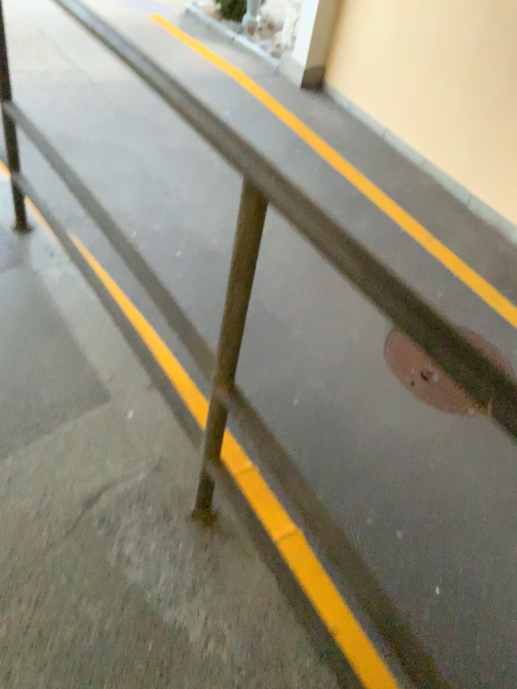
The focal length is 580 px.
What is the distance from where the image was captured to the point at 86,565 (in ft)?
4.29

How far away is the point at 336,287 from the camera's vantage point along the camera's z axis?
384 centimetres

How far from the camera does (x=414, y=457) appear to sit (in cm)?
288

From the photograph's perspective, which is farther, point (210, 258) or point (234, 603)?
point (210, 258)

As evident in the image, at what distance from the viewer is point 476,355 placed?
562 mm

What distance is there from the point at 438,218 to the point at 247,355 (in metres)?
2.24

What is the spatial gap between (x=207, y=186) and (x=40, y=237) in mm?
2530

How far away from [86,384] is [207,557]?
0.63 metres

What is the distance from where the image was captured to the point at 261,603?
4.30 feet

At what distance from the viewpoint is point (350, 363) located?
10.9ft

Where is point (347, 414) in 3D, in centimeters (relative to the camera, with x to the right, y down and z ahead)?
(47, 41, 304)

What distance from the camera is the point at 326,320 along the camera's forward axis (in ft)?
11.7

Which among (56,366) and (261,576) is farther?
(56,366)

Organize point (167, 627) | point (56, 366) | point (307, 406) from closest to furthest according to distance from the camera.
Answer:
point (167, 627) < point (56, 366) < point (307, 406)

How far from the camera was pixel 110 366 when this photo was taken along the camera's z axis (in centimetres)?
176

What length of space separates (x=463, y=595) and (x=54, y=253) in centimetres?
213

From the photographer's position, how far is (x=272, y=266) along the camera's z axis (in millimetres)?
4062

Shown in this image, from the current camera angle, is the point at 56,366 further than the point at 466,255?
No

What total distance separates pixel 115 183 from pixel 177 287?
1486 millimetres

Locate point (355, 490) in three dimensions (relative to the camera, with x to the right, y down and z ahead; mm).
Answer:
(455, 709, 2691)

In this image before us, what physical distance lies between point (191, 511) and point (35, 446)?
0.45 meters

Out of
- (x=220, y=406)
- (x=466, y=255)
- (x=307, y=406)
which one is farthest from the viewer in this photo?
(x=466, y=255)

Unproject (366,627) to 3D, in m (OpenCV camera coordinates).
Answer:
(0.42, 1.12, 2.24)
